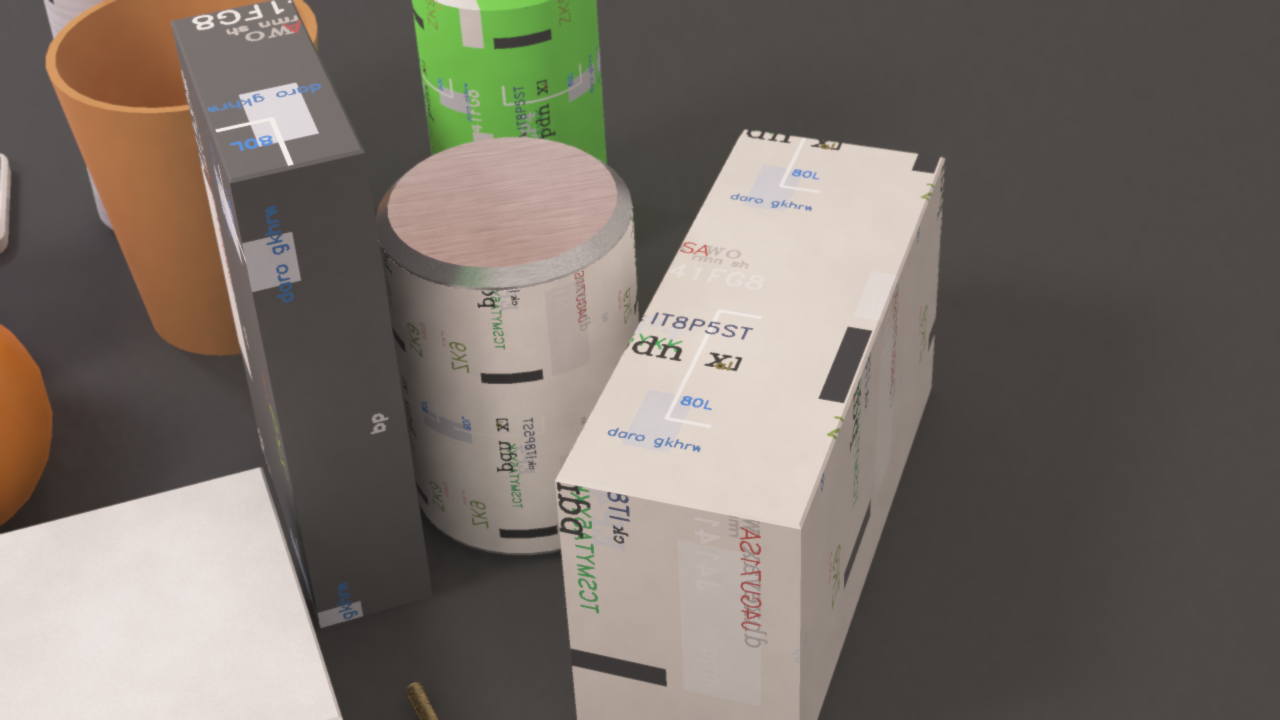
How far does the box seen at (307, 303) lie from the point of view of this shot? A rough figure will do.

529 mm

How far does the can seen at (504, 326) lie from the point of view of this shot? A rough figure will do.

560 mm

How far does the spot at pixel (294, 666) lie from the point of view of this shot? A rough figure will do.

524 mm

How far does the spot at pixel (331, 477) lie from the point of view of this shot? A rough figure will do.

567 mm

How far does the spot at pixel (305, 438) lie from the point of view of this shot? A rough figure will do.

555 mm

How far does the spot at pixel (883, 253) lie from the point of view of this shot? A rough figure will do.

578 mm

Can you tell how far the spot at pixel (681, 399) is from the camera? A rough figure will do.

531 mm

